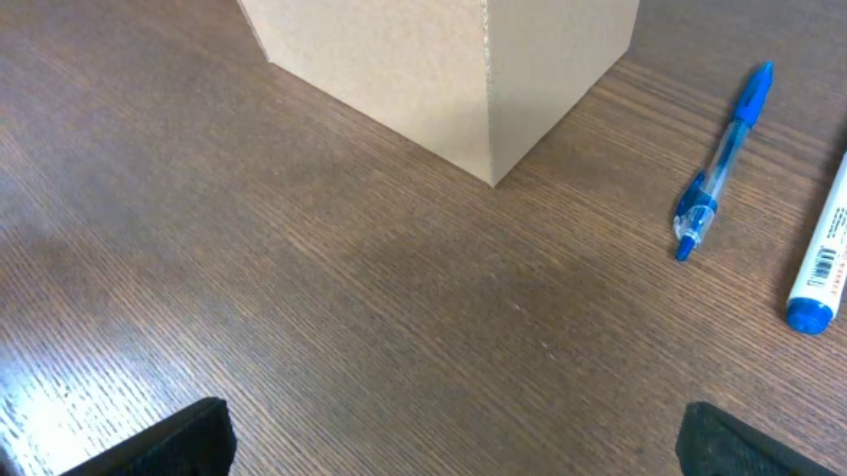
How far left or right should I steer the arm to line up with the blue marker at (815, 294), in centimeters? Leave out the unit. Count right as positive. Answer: +13.8
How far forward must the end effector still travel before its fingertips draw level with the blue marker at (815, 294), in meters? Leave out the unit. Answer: 0.084
